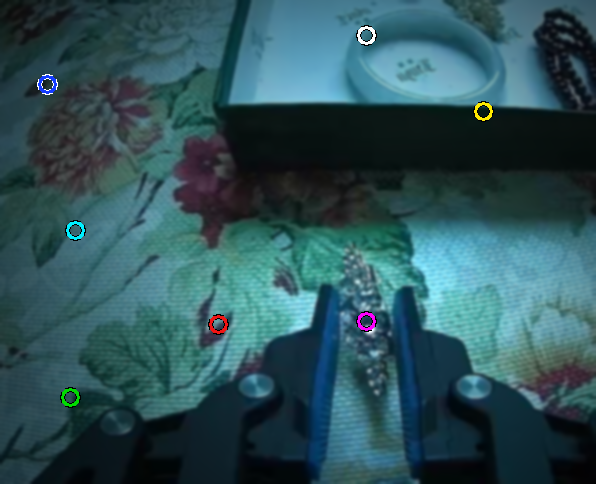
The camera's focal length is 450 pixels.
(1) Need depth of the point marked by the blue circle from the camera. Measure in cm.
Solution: 20.4
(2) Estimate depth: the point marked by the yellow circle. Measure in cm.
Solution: 12.6
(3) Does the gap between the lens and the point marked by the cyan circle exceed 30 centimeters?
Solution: nope
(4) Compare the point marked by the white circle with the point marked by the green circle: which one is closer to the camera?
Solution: point marked by the green circle
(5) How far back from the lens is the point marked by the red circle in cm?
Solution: 14.0
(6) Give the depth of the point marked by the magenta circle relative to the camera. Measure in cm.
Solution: 12.6
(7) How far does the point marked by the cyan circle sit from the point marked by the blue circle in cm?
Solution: 10.0
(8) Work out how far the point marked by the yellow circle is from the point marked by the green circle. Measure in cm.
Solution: 16.3
